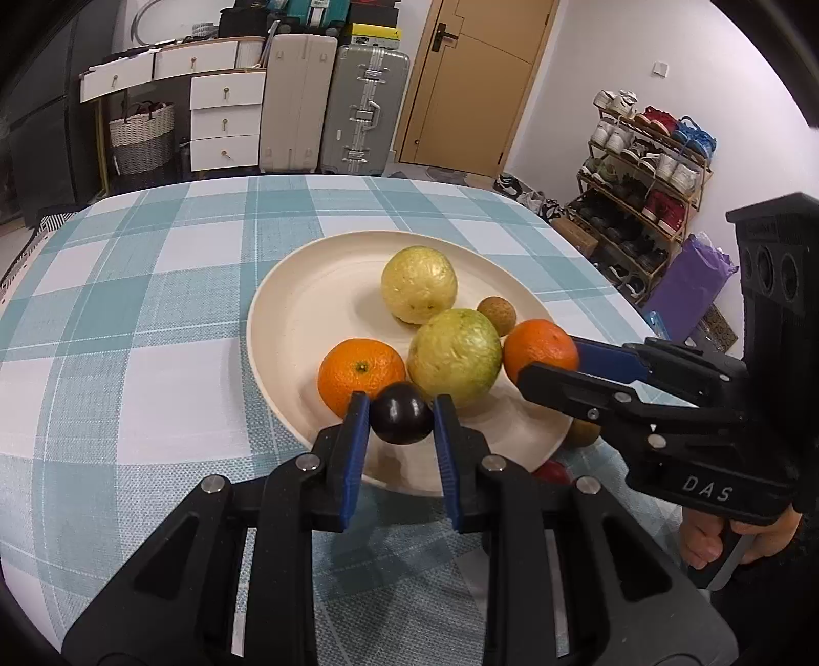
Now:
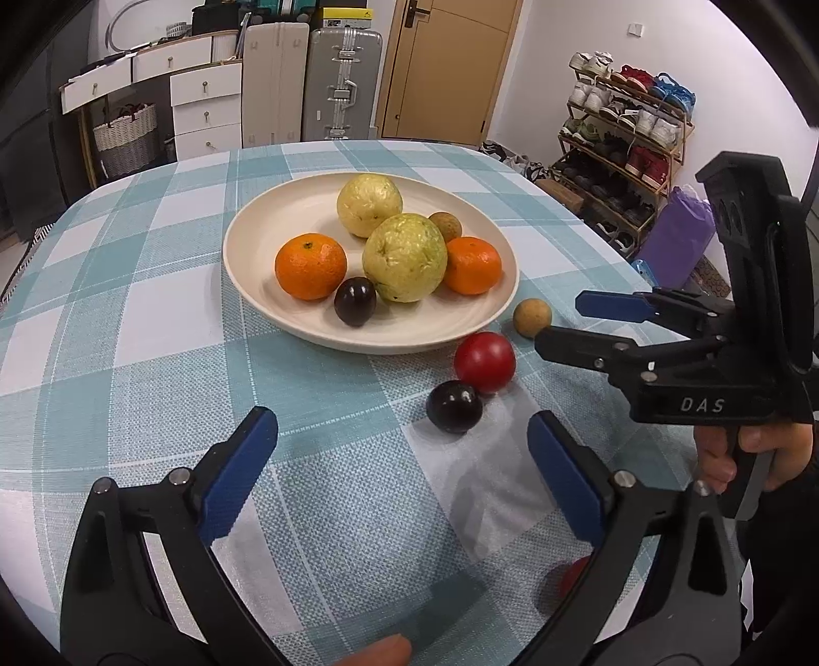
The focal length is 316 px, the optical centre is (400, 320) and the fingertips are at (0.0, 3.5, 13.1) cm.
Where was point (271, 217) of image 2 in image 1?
[300, 285]
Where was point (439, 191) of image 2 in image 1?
[488, 263]
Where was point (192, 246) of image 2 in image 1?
[203, 307]
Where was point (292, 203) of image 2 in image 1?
[324, 267]
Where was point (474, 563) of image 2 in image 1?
out of view
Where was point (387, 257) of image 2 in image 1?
[443, 366]
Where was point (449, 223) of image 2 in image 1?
[505, 314]
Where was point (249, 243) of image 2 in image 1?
[276, 321]
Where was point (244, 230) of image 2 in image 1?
[270, 303]
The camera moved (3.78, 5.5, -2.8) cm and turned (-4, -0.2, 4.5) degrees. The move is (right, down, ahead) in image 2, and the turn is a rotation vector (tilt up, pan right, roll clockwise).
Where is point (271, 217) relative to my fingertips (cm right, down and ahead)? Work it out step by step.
Match in image 1: (300, 285)
Lens distortion: too large to triangulate
Depth: about 25.5 cm
Right of the camera: about -11.6 cm
Down from the camera: about -9.2 cm
Offset = (right, down, depth) - fingertips = (-11.6, -9.2, 25.5) - (0.0, 3.5, 13.1) = (-11.6, -12.7, 12.4) cm
Would closing now pinch that exact spot? no
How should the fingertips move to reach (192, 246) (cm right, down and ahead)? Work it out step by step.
Match in image 1: (203, 307)
Lens distortion: too large to triangulate
Depth: about 23.5 cm
Right of the camera: about -18.9 cm
Down from the camera: about -6.8 cm
Offset = (right, down, depth) - fingertips = (-18.9, -6.8, 23.5) - (0.0, 3.5, 13.1) = (-18.9, -10.3, 10.4) cm
Would closing now pinch that exact spot? no
